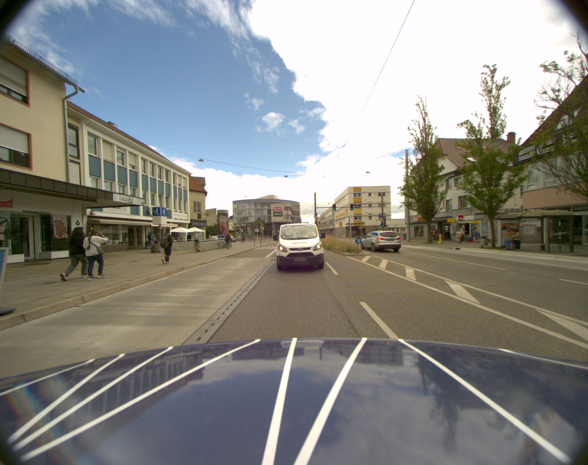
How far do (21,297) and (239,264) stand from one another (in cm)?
720

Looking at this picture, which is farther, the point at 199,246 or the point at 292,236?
the point at 199,246

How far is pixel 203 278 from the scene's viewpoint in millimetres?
7858

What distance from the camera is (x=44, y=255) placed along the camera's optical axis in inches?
406

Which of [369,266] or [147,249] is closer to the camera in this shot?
[369,266]

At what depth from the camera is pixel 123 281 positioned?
264 inches

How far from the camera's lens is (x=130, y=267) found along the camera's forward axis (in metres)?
9.51

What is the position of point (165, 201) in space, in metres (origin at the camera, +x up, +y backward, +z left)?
(3.87, -23.71, 14.92)

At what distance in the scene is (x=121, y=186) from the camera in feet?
59.8

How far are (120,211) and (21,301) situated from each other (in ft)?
52.5

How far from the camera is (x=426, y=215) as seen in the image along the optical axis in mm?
24511

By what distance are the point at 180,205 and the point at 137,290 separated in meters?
24.5

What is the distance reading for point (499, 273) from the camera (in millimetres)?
7575

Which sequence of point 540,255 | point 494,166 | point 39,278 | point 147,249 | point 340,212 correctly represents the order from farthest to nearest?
1. point 340,212
2. point 147,249
3. point 494,166
4. point 540,255
5. point 39,278

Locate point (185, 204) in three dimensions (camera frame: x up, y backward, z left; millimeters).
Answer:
(4120, -28291, 14981)

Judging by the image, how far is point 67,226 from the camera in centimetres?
1117

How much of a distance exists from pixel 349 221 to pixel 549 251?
49.4 meters

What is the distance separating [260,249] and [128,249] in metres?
12.1

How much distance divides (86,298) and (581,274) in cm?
1545

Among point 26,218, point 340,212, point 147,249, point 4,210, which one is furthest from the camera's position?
point 340,212

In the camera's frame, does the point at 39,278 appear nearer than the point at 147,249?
Yes

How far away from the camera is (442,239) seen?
30.3m

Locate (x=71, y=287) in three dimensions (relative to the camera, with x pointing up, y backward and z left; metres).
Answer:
(-1.53, -6.06, 6.55)
